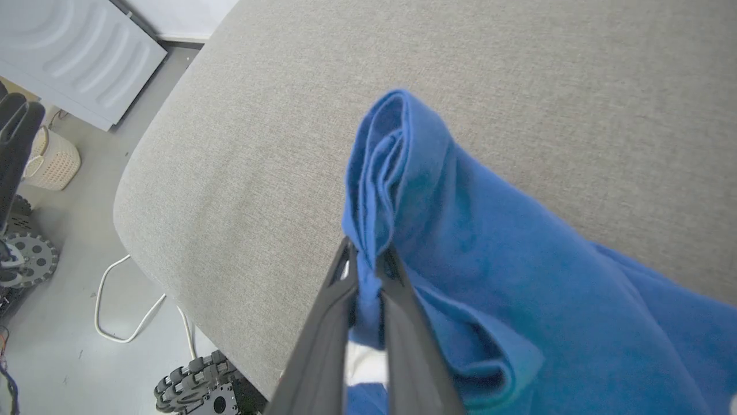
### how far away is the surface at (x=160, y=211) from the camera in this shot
about 33.2 centimetres

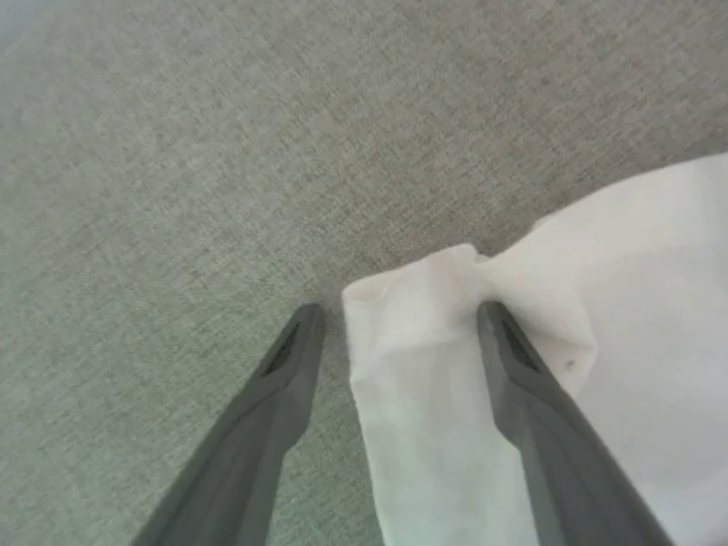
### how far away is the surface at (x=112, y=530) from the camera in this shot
about 11.9 centimetres

